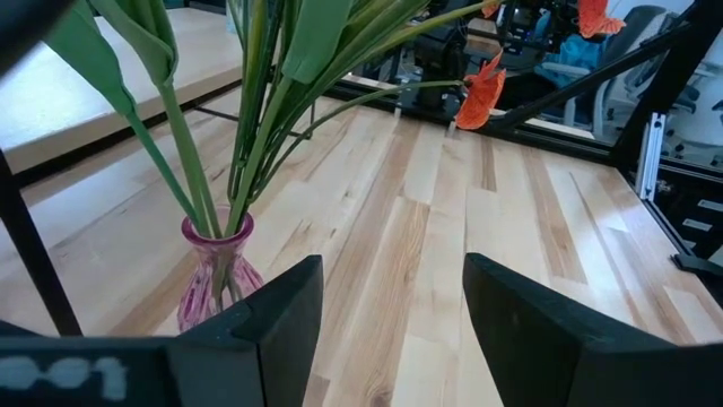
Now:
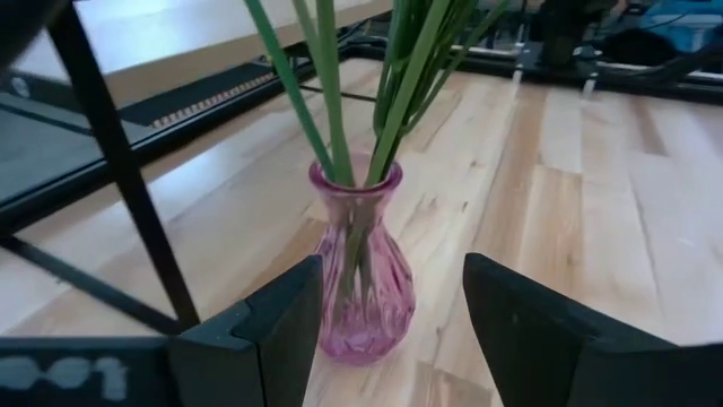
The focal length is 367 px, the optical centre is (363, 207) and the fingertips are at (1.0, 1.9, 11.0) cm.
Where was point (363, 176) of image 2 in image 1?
[223, 228]
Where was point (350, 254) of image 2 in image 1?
[217, 284]
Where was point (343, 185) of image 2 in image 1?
[206, 237]
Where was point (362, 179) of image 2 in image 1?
[223, 230]
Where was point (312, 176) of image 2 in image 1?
[183, 230]
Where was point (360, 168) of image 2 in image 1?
[222, 221]
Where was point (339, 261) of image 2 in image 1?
[209, 289]
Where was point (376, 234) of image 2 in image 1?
[240, 268]
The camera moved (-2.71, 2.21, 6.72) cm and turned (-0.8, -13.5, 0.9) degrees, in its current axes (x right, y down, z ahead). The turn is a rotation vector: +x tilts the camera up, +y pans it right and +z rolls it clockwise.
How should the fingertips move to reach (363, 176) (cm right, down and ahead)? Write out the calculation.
Match in image 1: (223, 228)
Lens distortion: small
Corrected for the turn = (223, 228) rotated by (0.8, 13.5, -0.9) degrees = (316, 223)
Disparity in x = 316 - 363 = -47 px
Pixels from centre = 316 - 363 = -47 px
Depth = (focal length · move right - pixels from centre · move ahead) / disparity = (367 · (-2.71) - (-47) · 6.72) / (-47) = (-994.57 - (-315.84)) / (-47) = -678.73 / (-47) = 14.4 cm
Right of the camera = (x - centre x) · depth / focal length = (363 - 363) · 14.4 / 367 = 0.0 cm
Down from the camera = (y - centre y) · depth / focal length = (176 - 207) · 14.4 / 367 = -1.2 cm
Offset = (right, down, depth) - fingertips = (0.0, -1.2, 14.4) - (1.0, 1.9, 11.0) = (-1.0, -3.1, 3.4) cm
Would closing now pinch that exact spot? no
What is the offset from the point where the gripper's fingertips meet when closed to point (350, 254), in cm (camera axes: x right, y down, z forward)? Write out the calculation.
Match in image 1: (217, 284)
Lens distortion: small
Corrected for the turn = (217, 284) rotated by (0.8, 13.5, -0.9) degrees = (311, 276)
Disparity in x = 311 - 350 = -39 px
Pixels from centre = 311 - 363 = -52 px
Depth = (focal length · move right - pixels from centre · move ahead) / disparity = (367 · (-2.71) - (-52) · 6.72) / (-39) = (-994.57 - (-349.44)) / (-39) = -645.13 / (-39) = 16.5 cm
Right of the camera = (x - centre x) · depth / focal length = (350 - 363) · 16.5 / 367 = -0.6 cm
Down from the camera = (y - centre y) · depth / focal length = (254 - 207) · 16.5 / 367 = 2.1 cm
Offset = (right, down, depth) - fingertips = (-0.6, 2.1, 16.5) - (1.0, 1.9, 11.0) = (-1.6, 0.2, 5.5) cm
Would closing now pinch that exact spot? no
